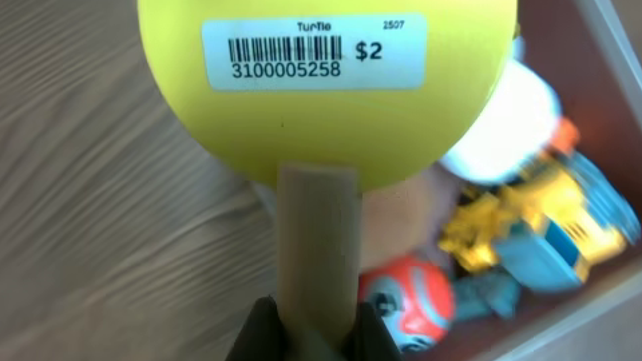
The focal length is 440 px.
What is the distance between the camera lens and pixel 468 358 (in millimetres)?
238

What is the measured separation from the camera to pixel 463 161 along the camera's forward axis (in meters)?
0.25

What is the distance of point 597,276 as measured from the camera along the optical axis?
24.2 cm

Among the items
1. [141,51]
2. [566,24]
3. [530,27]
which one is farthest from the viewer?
[141,51]

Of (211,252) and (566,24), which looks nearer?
(566,24)

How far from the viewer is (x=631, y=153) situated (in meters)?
0.23

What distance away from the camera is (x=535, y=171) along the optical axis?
0.810ft

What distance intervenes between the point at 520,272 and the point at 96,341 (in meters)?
0.29

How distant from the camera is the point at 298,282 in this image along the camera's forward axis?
0.07m

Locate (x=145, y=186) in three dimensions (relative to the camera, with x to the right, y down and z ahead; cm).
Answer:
(-12.2, 0.4, 30.3)

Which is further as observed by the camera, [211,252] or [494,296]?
[211,252]

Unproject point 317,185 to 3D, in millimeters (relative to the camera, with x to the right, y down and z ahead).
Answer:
(0, 1, 67)

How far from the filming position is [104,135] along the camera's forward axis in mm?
297

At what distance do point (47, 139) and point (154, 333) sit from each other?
15.5 cm

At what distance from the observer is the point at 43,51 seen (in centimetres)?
28.9

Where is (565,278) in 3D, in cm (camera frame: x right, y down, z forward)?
(13.1, 5.3, 23.3)

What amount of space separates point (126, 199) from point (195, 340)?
0.11m

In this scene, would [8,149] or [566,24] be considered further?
[8,149]

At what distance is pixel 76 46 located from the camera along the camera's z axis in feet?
0.95

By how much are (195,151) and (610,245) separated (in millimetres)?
259

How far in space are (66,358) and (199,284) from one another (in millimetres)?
112

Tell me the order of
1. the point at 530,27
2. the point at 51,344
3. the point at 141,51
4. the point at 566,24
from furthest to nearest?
the point at 51,344 → the point at 141,51 → the point at 530,27 → the point at 566,24

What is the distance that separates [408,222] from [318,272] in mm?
179
